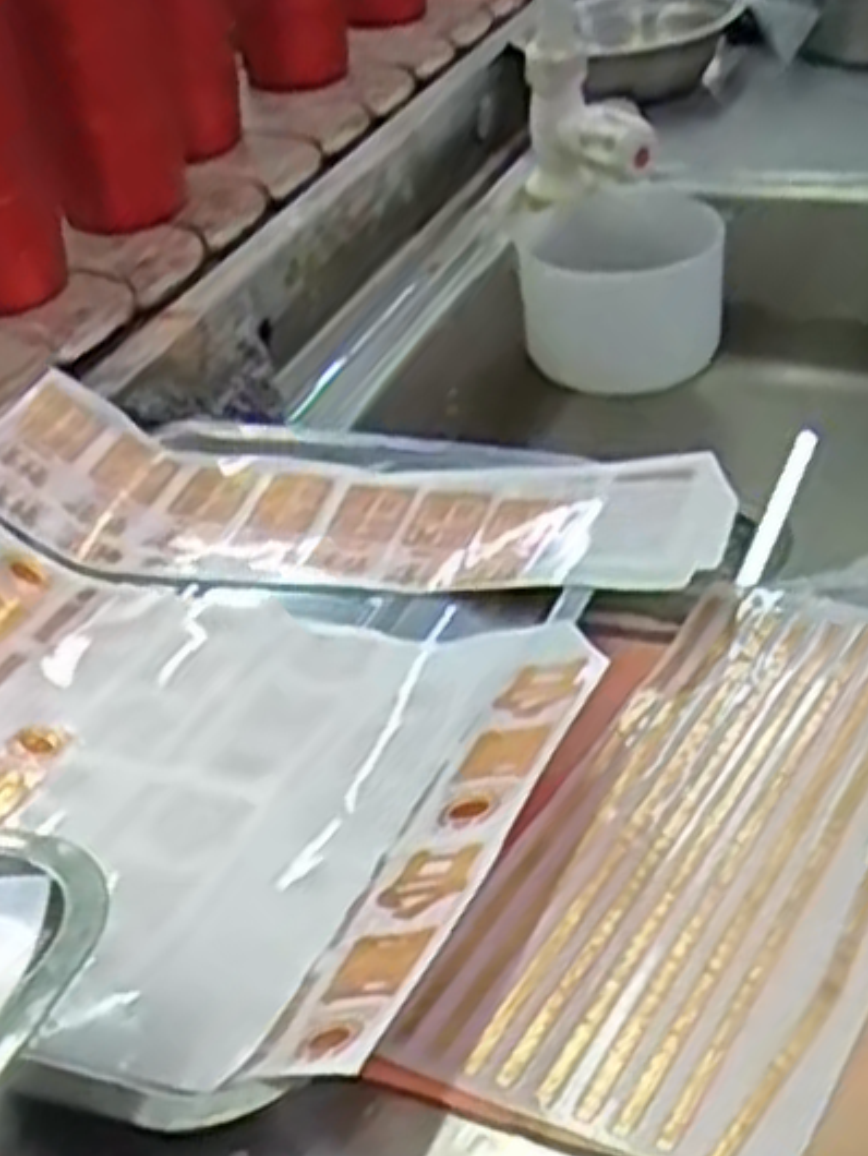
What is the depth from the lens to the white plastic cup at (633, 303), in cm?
91.7
